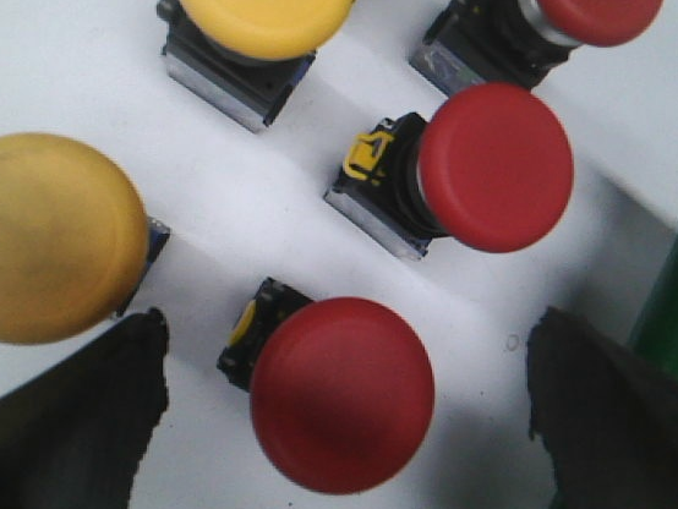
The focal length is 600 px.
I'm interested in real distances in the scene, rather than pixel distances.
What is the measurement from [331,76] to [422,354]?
0.11m

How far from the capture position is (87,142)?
18.1 centimetres

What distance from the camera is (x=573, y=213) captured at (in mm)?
224

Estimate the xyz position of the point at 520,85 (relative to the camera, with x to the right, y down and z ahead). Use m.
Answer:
(0.056, -0.052, 0.181)

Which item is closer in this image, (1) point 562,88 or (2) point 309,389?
(2) point 309,389

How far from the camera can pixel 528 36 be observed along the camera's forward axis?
0.16 m

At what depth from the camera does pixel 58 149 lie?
0.361ft

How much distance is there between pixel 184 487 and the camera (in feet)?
0.61

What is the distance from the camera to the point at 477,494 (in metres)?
0.21

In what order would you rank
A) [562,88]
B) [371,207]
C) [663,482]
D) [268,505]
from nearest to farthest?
[663,482] < [371,207] < [268,505] < [562,88]

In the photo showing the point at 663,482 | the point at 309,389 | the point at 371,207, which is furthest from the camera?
the point at 371,207

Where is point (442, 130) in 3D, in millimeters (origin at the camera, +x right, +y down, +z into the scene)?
(23, -27, 129)

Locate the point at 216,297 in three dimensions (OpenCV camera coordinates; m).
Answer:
(-0.038, 0.013, 0.190)

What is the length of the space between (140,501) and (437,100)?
15.9 centimetres

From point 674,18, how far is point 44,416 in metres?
0.26

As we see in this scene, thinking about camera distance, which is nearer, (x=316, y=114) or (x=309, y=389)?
(x=309, y=389)

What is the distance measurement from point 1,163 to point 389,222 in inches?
3.88

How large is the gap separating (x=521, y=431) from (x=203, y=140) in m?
0.15

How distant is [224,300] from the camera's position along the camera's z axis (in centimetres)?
19.1

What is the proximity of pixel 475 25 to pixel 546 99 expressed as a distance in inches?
2.54

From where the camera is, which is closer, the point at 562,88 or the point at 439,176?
the point at 439,176

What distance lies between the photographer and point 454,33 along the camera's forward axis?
17.7cm

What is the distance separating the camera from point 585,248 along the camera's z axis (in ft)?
0.74
